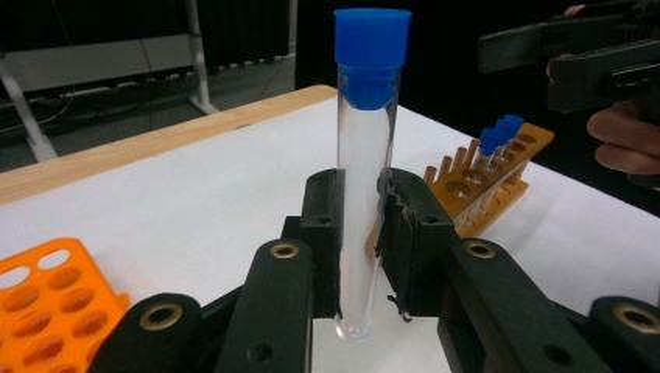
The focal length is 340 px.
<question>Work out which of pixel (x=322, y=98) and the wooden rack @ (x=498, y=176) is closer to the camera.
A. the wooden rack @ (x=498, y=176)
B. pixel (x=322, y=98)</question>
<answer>A</answer>
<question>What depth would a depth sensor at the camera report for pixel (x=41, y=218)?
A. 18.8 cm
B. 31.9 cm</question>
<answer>B</answer>
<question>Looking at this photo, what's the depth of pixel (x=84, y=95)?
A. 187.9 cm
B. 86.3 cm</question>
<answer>A</answer>
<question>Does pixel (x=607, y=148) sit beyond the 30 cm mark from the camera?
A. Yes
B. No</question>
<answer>B</answer>
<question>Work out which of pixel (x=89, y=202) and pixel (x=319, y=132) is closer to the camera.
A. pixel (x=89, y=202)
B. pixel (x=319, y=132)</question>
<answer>A</answer>
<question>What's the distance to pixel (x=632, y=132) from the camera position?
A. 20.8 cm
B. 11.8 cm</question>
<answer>A</answer>
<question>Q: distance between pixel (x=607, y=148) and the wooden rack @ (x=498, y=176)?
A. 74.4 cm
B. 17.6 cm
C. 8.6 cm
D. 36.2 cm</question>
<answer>C</answer>
